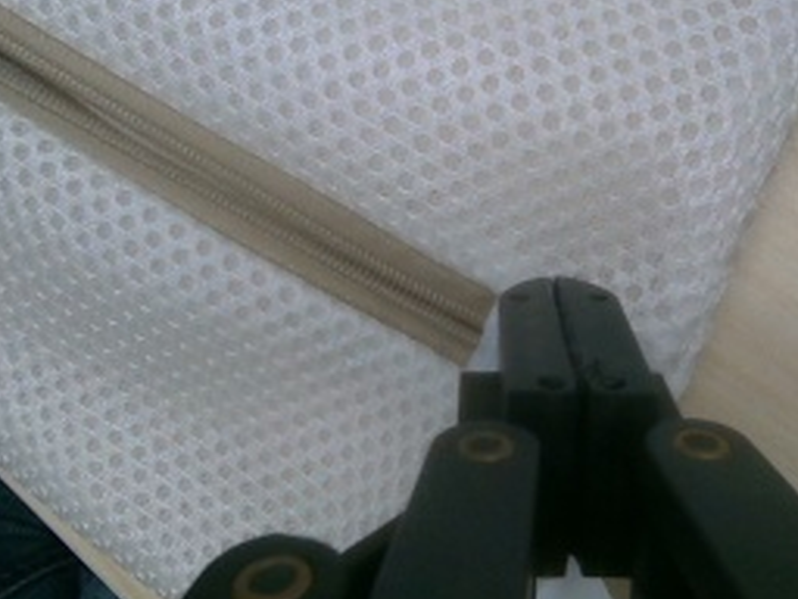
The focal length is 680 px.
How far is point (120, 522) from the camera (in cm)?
12.3
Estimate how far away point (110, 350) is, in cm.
12.4
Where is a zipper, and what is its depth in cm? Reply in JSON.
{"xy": [210, 176], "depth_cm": 10.7}
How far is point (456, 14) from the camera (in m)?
0.118
